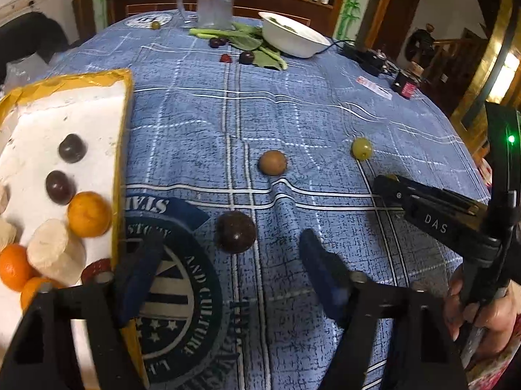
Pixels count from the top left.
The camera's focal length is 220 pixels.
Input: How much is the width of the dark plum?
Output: 2.7 cm
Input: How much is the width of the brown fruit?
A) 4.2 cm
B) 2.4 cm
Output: B
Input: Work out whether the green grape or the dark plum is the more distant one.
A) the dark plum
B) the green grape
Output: B
